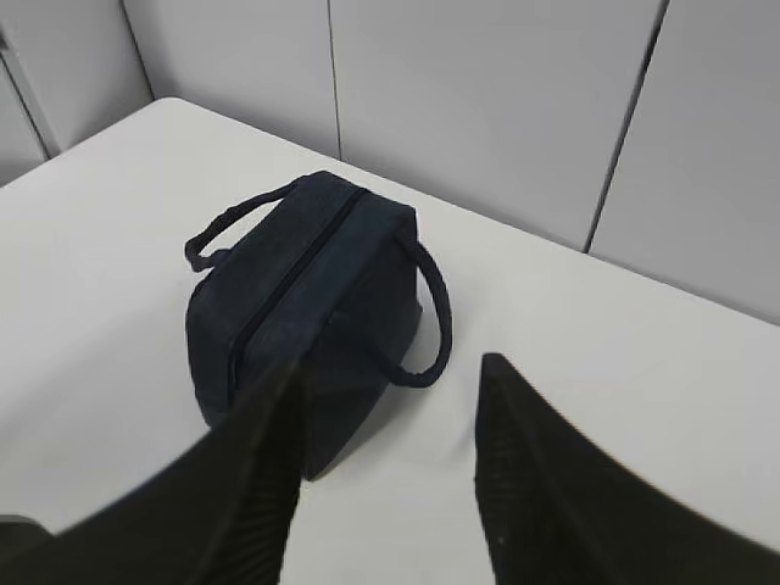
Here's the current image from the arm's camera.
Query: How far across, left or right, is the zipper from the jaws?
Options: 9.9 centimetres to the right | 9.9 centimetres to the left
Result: 9.9 centimetres to the left
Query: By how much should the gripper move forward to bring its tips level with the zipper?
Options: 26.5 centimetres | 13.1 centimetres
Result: 26.5 centimetres
